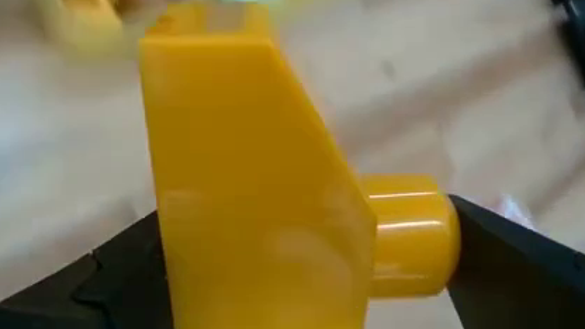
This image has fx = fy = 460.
the yellow brick located at (251, 211) range from camera:
7.7 centimetres
real distance point (131, 204) to point (449, 4):
35.8 centimetres
point (449, 4) z-depth:
44.1 centimetres
Euclidean point (51, 231)–the yellow brick located at (251, 211):
18.9 centimetres
point (51, 231) distance to camera:
22.6 centimetres
viewer distance to point (429, 103):
39.8 centimetres
point (267, 280) observed depth:
8.4 centimetres
range to point (578, 38):
53.6 centimetres
